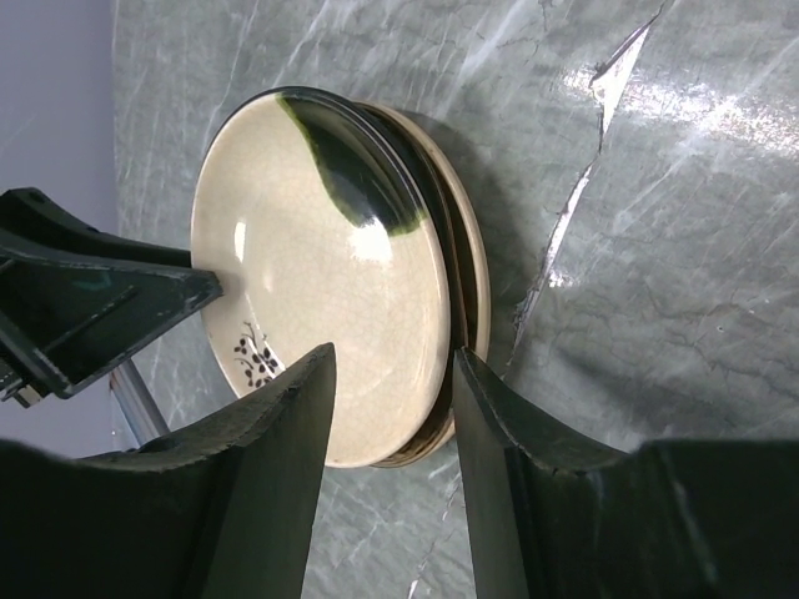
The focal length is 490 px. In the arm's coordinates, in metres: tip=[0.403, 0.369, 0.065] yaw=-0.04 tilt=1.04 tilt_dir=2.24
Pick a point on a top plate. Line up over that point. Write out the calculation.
Top plate: at (312, 225)
Where the gripper would land: (423, 349)
Error right in the picture ≈ -0.070 m
Error up in the picture ≈ 0.039 m
Picture right, in the arm's axes = (cos(yaw), sin(yaw)) = (cos(-0.04), sin(-0.04)) = (0.999, -0.040)
Picture up, in the arm's axes = (-sin(yaw), cos(yaw)) = (0.040, 0.999)
Move = error right × picture right + error up × picture up = -0.070 × (0.999, -0.040) + 0.039 × (0.040, 0.999) = (-0.068, 0.042) m
New position = tip + move = (0.403, 0.369) + (-0.068, 0.042) = (0.335, 0.411) m
Length of the move = √((-0.068)² + 0.042²) = 0.080 m
Already lined up (within 0.02 m)? 0.080 ≥ 0.02, so no
